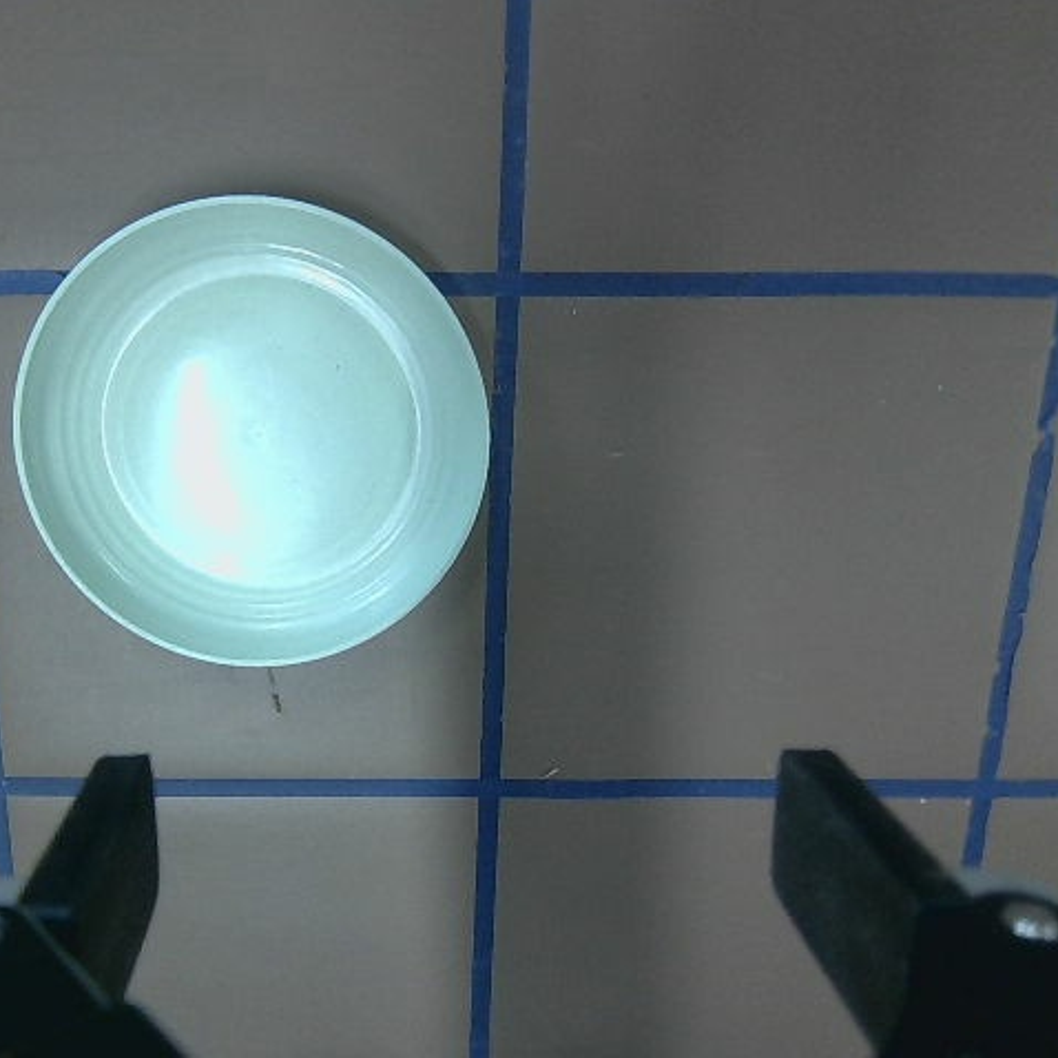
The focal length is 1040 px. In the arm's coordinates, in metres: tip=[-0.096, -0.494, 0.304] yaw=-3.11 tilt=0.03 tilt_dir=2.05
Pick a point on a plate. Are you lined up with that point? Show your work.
Plate: pixel (251, 421)
Going straight down, the gripper lands at: (421, 453)
Offset right in the image: about -0.074 m
Offset up in the image: about 0.014 m
Image right, in the arm's axes = (cos(yaw), sin(yaw)) = (cos(-3.11), sin(-3.11)) = (-1.000, -0.032)
Image up, in the arm's axes = (-sin(yaw), cos(yaw)) = (0.032, -1.000)
Move = offset right * image right + offset up * image up = -0.074 * (-1.000, -0.032) + 0.014 * (0.032, -1.000) = (0.074, -0.012) m
Target = tip + move = (-0.096, -0.494) + (0.074, -0.012) = (-0.022, -0.506) m
Distance to move = sqrt(0.074^2 + (-0.012)^2) = 0.075 m
Lined up (within 0.02 m)? 0.075 >= 0.02, so no
